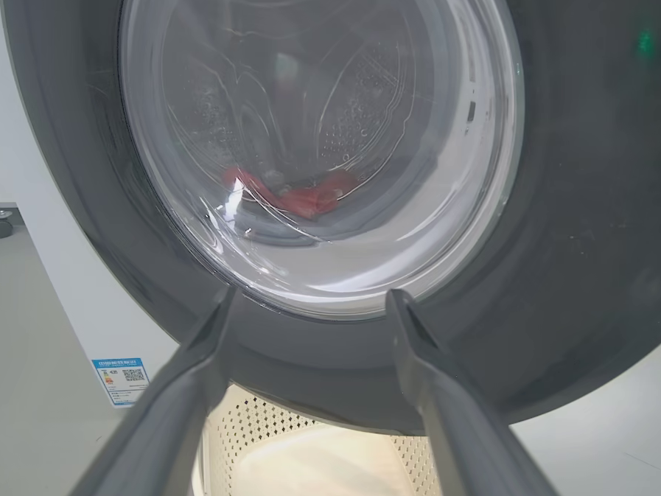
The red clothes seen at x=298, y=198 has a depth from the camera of 43.2 cm.
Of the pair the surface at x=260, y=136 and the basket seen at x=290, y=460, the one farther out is the basket seen at x=290, y=460.
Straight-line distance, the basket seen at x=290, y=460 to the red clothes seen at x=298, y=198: 35.1 cm.
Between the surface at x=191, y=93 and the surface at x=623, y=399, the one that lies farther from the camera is the surface at x=623, y=399.
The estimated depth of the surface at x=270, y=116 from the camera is 38.2 cm.
